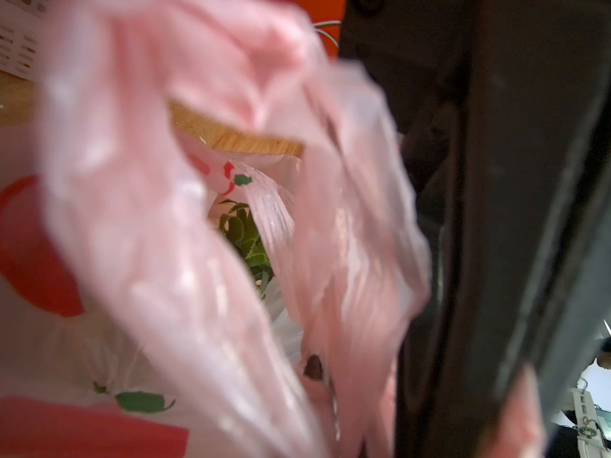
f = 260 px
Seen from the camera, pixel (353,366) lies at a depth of 6.7 centimeters.
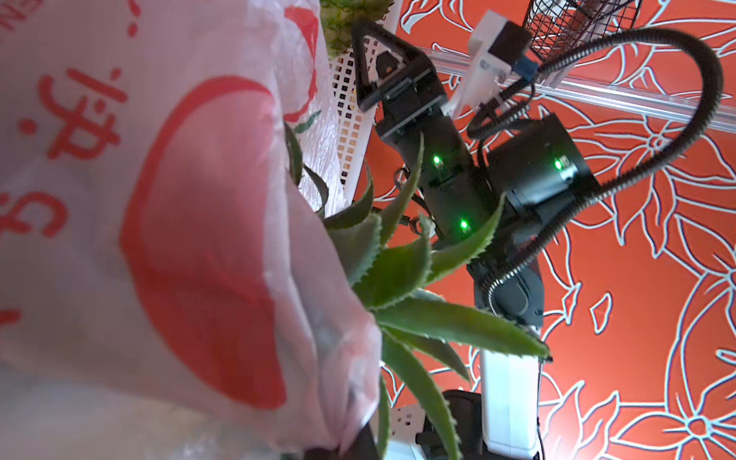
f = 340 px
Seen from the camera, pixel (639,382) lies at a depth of 77.3 centimeters.
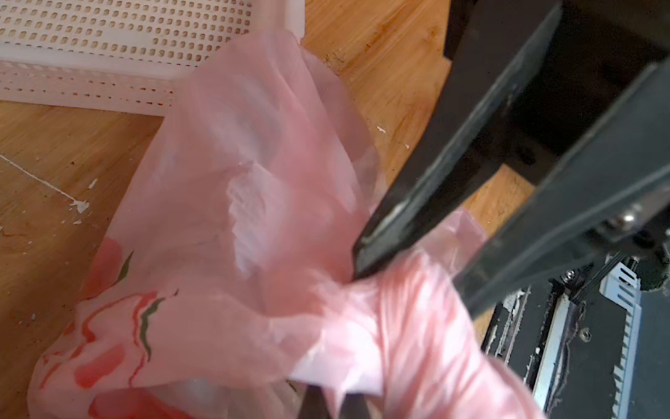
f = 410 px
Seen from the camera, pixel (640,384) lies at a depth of 39.6 centimeters.
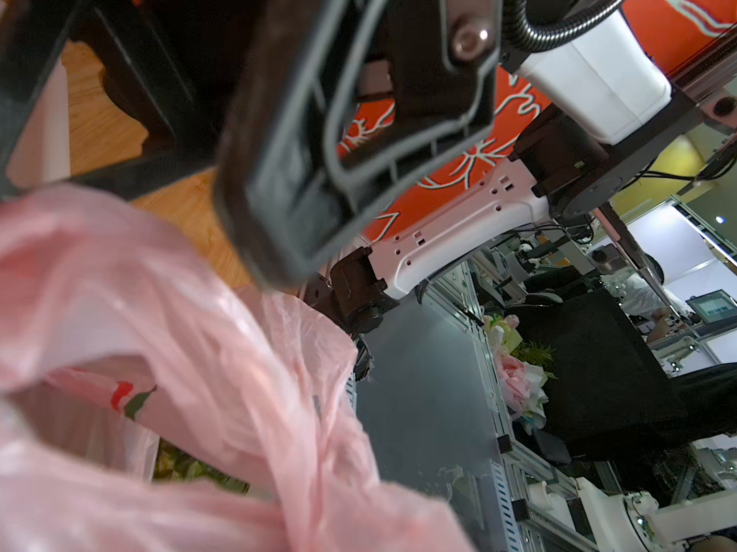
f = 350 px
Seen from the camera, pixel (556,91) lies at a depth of 24.8 centimeters.
